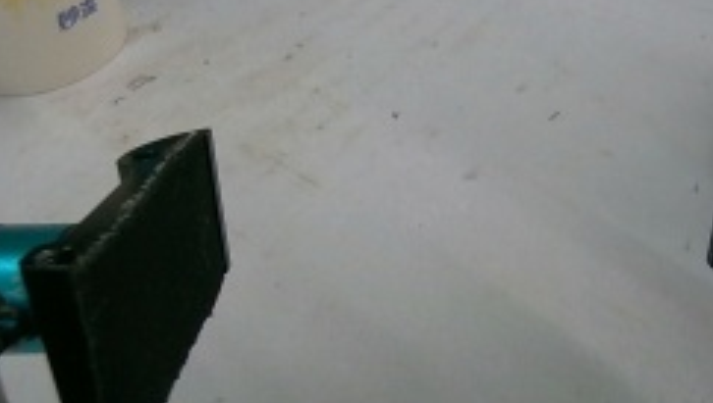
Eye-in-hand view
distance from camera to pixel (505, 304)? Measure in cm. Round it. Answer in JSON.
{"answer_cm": 14}

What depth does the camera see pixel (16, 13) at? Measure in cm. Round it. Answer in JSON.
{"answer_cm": 19}

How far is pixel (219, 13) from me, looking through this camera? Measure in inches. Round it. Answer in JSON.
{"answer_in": 9}

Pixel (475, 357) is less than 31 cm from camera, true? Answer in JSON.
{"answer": true}

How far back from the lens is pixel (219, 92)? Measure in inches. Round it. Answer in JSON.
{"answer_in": 8}

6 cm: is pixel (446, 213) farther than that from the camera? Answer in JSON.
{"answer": true}

